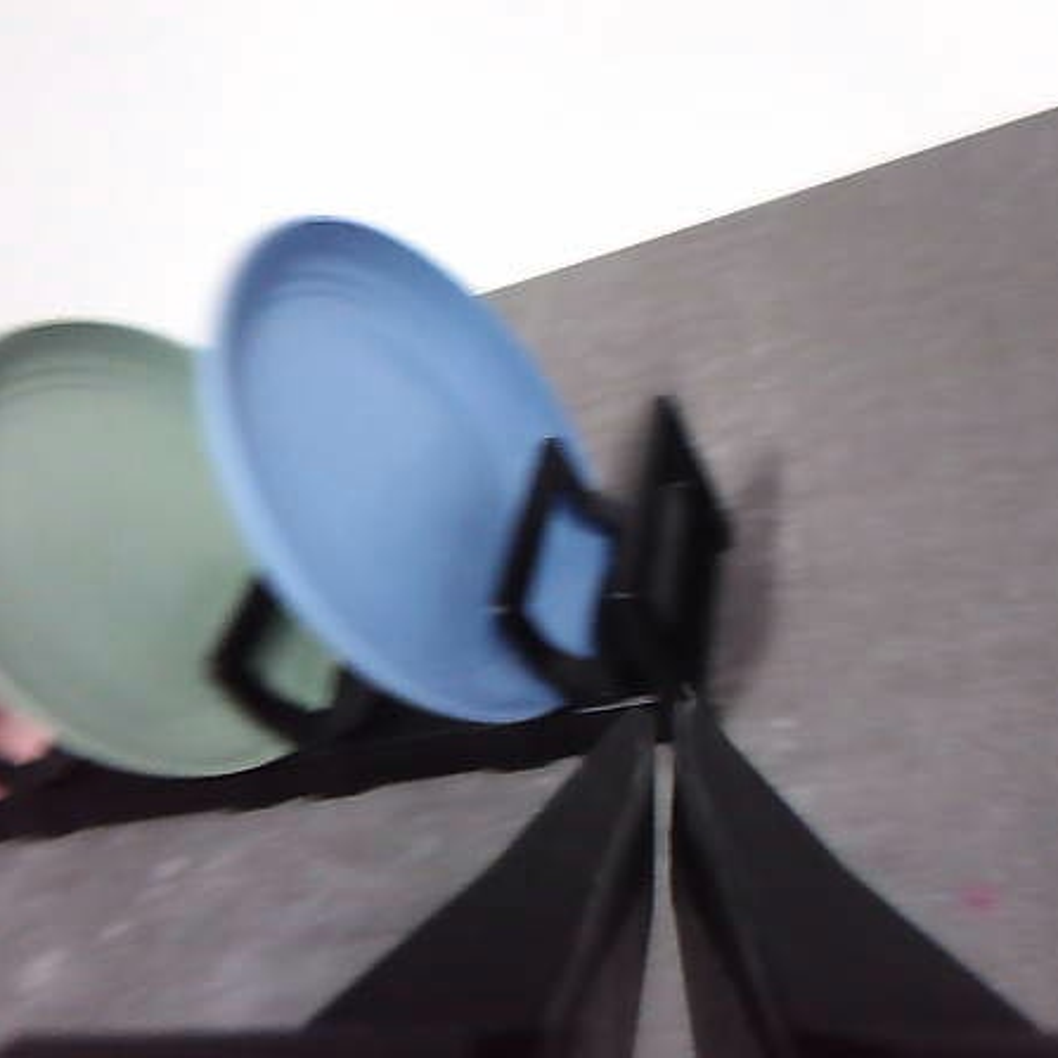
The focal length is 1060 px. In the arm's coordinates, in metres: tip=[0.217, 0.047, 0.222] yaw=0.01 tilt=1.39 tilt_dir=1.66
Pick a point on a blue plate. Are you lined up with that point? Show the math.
Blue plate: at (382, 455)
Going straight down, the gripper lands: below the image
Error right in the image ≈ -0.144 m
Error up in the image ≈ 0.260 m
Image right, in the arm's axes = (cos(yaw), sin(yaw)) = (cos(0.01), sin(0.01)) = (1.000, 0.010)
Image up, in the arm's axes = (-sin(yaw), cos(yaw)) = (-0.010, 1.000)
Move = error right * image right + error up * image up = -0.144 * (1.000, 0.010) + 0.260 * (-0.010, 1.000) = (-0.147, 0.259) m
Target = tip + move = (0.217, 0.047) + (-0.147, 0.259) = (0.070, 0.306) m
Distance to move = sqrt((-0.147)^2 + 0.259^2) = 0.298 m
Lined up (within 0.02 m)? 0.298 >= 0.02, so no
